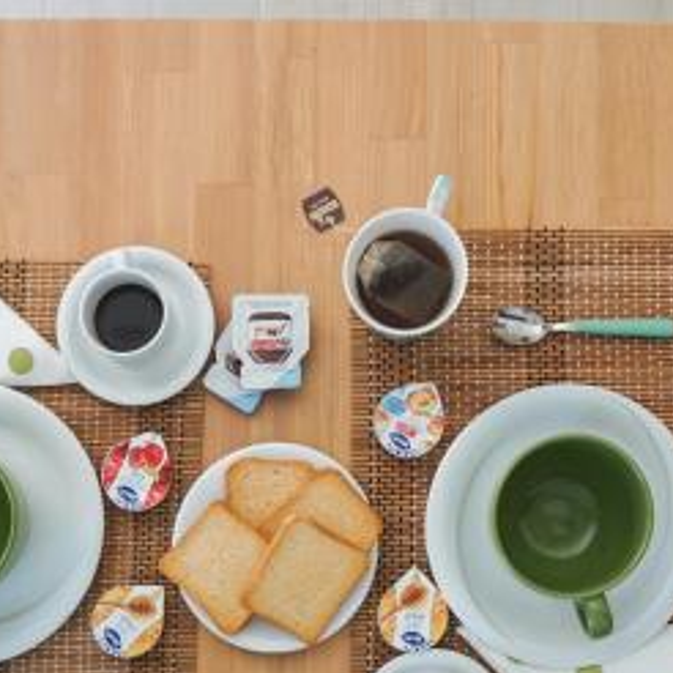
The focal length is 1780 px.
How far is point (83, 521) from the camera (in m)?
1.394
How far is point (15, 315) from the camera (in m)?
1.415
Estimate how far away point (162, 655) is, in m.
1.400
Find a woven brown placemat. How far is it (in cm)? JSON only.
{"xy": [636, 373], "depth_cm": 139.5}
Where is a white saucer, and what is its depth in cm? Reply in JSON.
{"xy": [42, 521], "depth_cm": 139.5}
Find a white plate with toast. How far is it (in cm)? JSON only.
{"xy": [274, 548], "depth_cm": 137.1}
